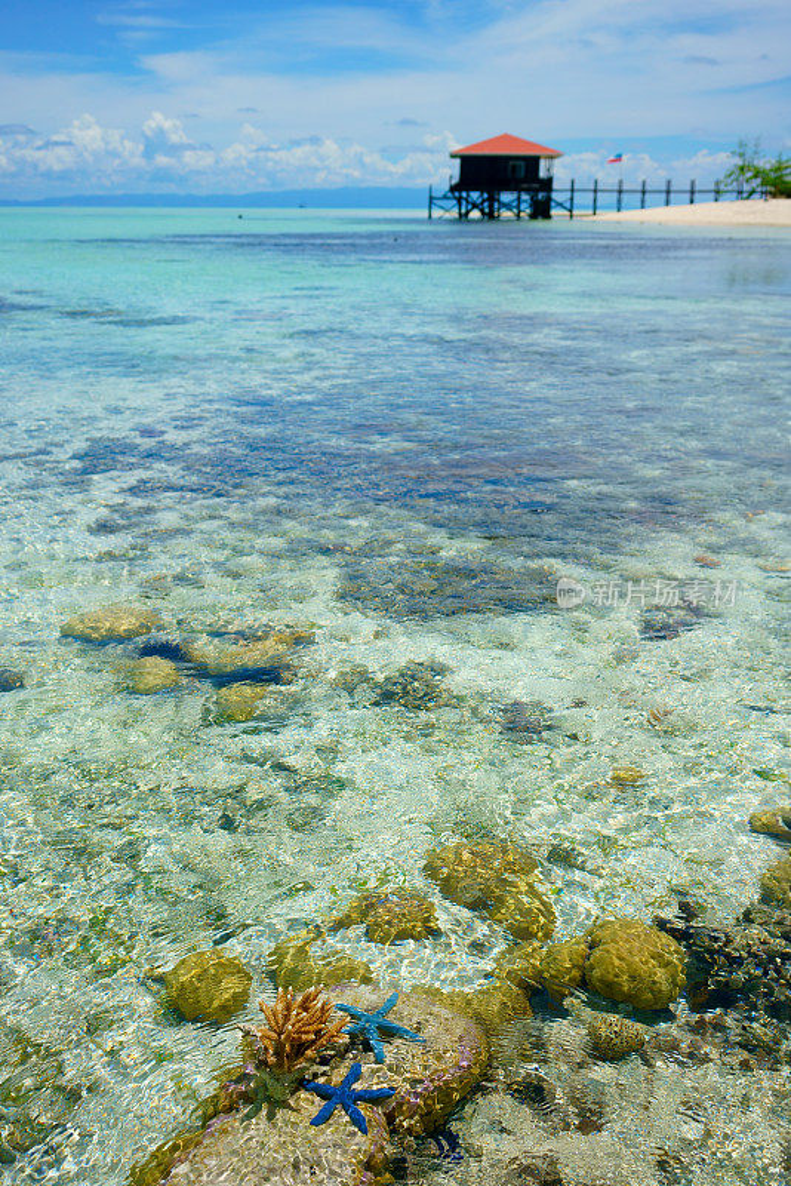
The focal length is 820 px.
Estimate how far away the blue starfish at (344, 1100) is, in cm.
230.9
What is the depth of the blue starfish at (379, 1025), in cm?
255.1
